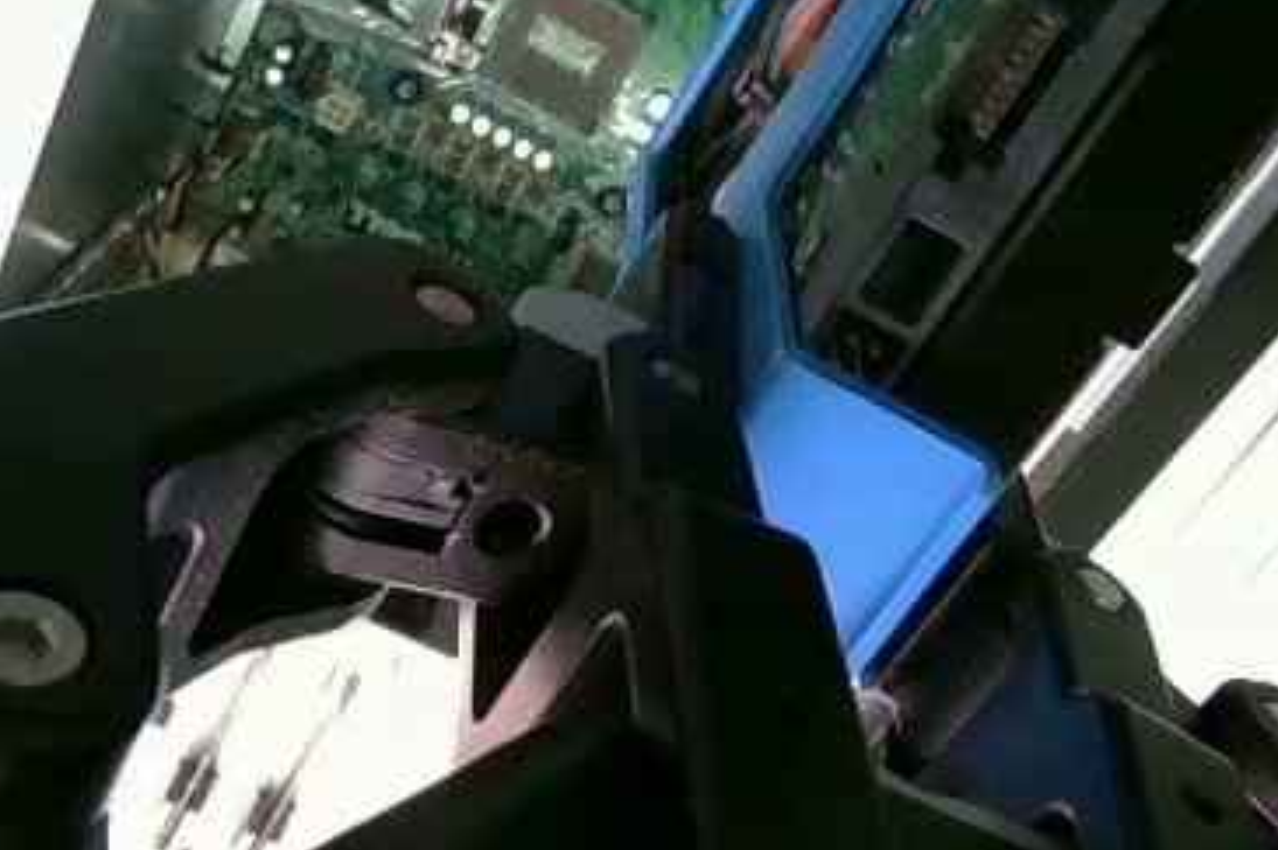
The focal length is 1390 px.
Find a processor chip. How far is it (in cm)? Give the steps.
Position in the image: (565, 50)
Opposite edges: (504, 19), (626, 80)
Size in the image = sqrt((626 - 504)^2 + (80 - 19)^2) = 136 px
Physical size ≈ 4.2 cm
Depth = focal length * physical size / size in the image = 1390 * 4.2 / 136 = 42.9 cm
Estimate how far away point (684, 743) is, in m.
0.078
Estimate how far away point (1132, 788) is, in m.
0.096
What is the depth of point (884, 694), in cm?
13.5
